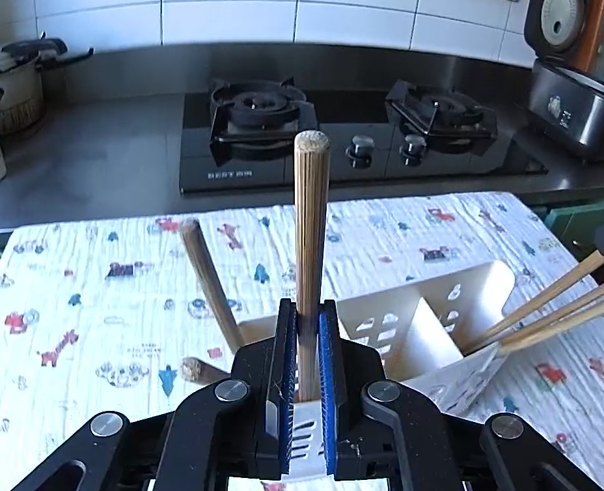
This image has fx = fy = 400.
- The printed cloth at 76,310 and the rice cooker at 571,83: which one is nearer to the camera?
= printed cloth
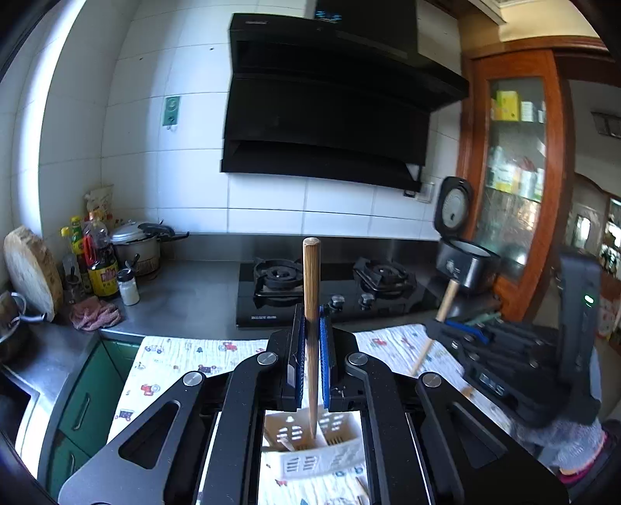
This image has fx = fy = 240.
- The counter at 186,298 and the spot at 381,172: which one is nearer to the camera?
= counter at 186,298
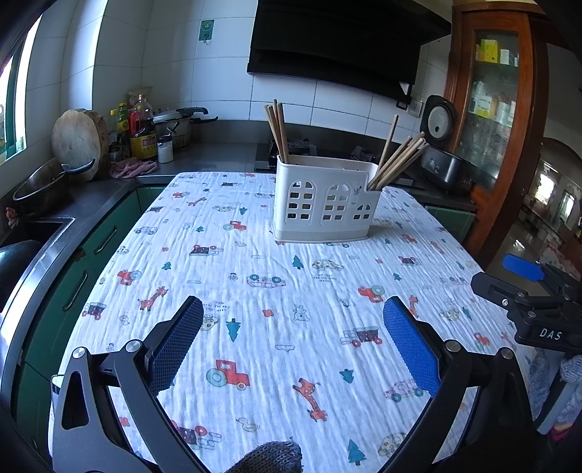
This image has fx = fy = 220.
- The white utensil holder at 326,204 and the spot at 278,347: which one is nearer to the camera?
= spot at 278,347
